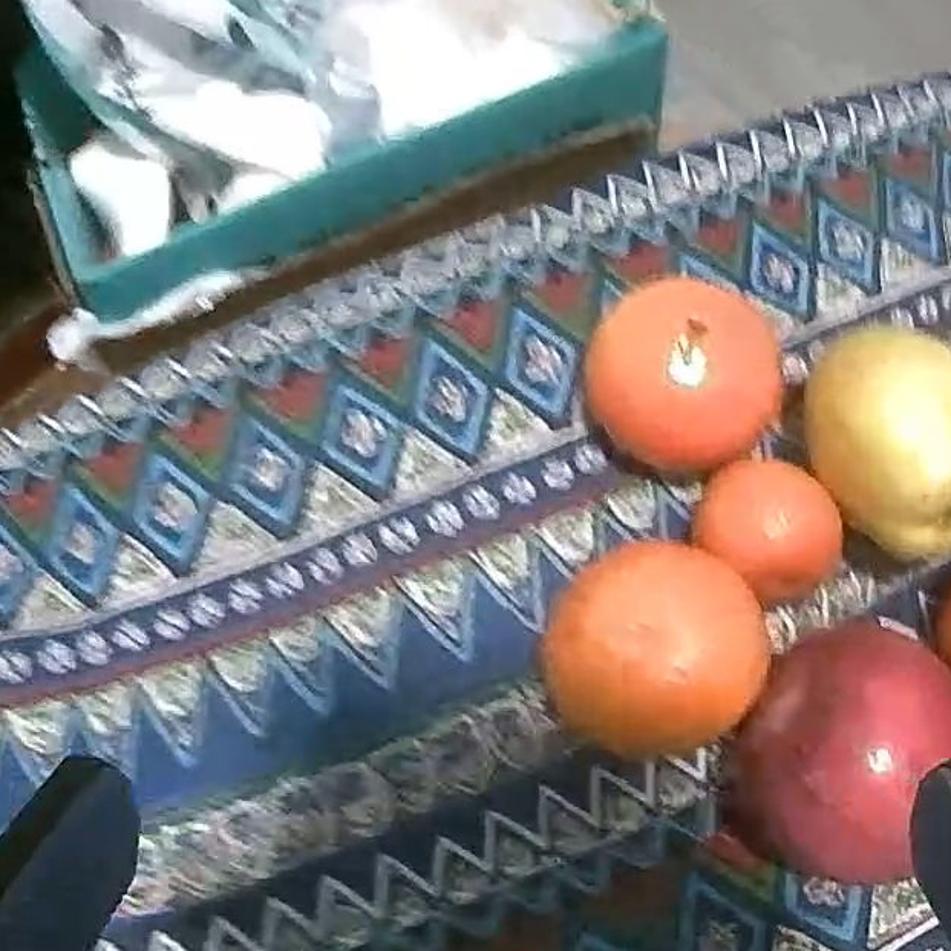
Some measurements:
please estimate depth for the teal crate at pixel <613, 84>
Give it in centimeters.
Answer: 48.6 centimeters or so.
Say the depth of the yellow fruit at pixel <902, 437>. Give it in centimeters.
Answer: 26.3 centimeters, roughly.
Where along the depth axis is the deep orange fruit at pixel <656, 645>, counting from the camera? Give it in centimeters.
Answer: That's 24.9 centimeters.
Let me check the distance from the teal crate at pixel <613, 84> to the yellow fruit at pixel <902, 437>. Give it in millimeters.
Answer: approx 312 millimeters
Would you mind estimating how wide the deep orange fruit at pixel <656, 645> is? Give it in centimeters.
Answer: It's about 6.4 centimeters across.
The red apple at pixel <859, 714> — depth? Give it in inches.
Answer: The depth is 8.5 inches.
